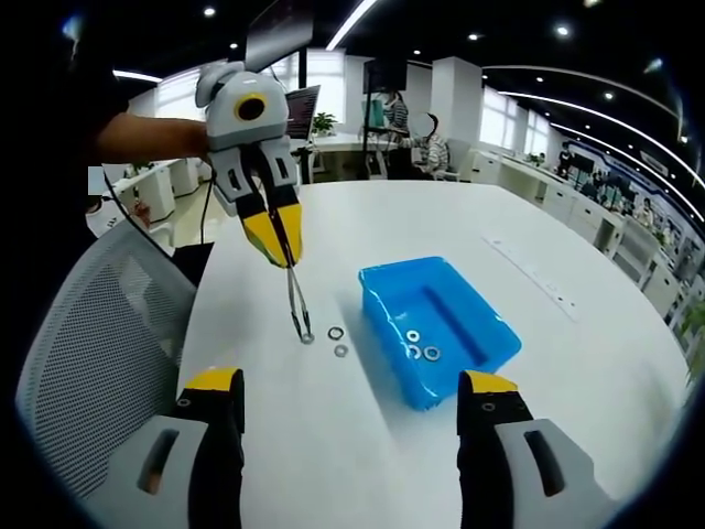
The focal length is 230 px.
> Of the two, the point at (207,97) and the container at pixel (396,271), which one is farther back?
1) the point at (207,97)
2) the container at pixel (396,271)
2
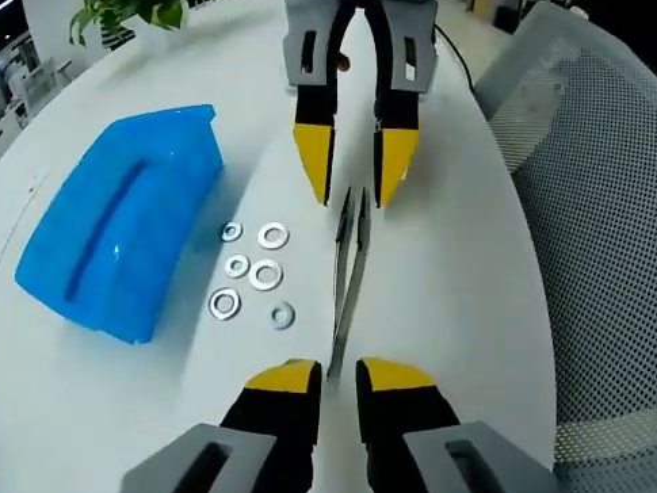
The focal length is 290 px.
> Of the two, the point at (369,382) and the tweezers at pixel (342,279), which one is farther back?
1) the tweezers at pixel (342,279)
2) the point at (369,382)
1
